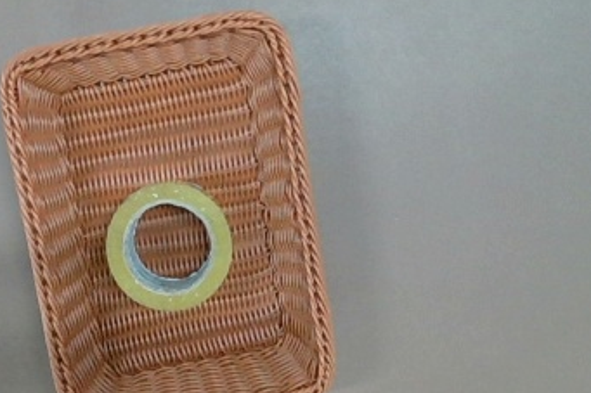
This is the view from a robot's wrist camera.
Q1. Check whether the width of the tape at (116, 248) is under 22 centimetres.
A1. Yes.

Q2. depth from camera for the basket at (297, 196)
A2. Approx. 56.5 centimetres.

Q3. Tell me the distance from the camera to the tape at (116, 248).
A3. Approx. 58.1 centimetres.

